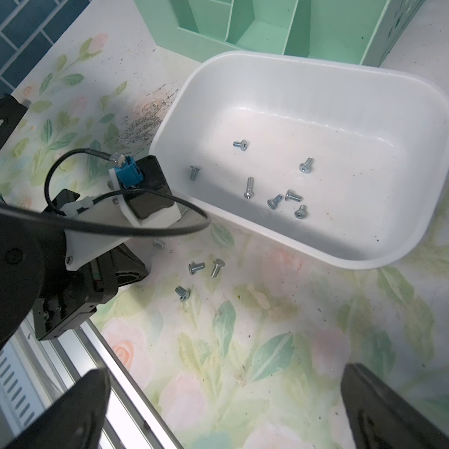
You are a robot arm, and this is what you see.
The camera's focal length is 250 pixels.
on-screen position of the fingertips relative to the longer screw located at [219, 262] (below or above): Below.
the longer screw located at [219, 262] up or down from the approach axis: Down.
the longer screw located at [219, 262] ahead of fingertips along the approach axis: 168 mm.
